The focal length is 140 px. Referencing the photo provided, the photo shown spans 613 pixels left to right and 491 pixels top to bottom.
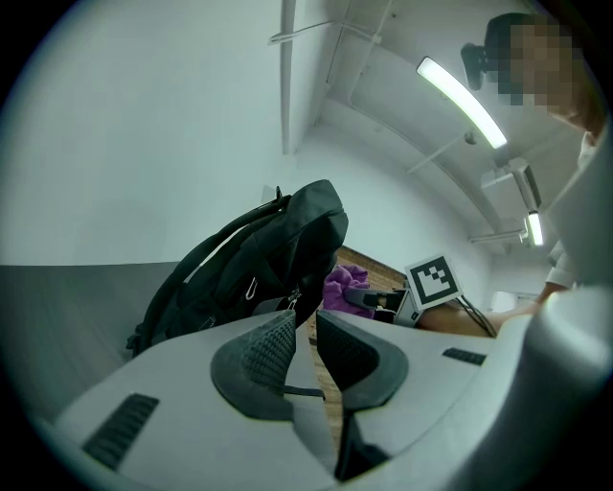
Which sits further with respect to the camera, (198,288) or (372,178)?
(372,178)

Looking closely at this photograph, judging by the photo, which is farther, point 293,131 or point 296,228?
point 293,131

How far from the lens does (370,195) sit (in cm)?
189.5

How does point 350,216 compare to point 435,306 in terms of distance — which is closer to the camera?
point 435,306

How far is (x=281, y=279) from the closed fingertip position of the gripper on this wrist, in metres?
0.10

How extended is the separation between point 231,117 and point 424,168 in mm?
2676

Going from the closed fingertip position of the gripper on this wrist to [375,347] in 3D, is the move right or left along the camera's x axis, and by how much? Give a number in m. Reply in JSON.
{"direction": "right", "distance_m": 0.024}

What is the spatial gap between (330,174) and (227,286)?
6.489ft

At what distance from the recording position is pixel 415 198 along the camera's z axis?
2.00 metres

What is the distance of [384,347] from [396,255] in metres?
2.24

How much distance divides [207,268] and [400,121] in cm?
242.3

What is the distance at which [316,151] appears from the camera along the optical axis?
6.071 ft

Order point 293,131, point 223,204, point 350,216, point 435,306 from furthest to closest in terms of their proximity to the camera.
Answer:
point 350,216 → point 293,131 → point 223,204 → point 435,306

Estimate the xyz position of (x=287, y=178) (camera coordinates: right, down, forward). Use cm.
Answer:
(-23.6, -78.2, 174.4)

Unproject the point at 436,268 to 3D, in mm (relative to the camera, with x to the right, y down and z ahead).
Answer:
(169, 37, 149)

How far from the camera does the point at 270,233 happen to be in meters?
0.19

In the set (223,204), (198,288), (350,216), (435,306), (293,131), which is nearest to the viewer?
(435,306)

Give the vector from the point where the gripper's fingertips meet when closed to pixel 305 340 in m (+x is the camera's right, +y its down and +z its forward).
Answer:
(-0.014, 0.375, 0.432)

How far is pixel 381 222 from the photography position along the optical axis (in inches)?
74.45

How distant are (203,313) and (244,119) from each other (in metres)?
0.99

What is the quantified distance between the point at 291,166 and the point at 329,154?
1.955 feet

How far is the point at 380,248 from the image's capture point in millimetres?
1870

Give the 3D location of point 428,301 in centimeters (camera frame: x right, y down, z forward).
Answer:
(15.2, 7.6, 14.0)

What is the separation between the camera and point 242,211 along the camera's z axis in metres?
1.31

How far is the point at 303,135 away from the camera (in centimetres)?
172.3

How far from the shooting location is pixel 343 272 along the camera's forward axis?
277mm

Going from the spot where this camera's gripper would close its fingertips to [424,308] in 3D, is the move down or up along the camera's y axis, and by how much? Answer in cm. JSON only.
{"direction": "down", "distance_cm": 3.1}
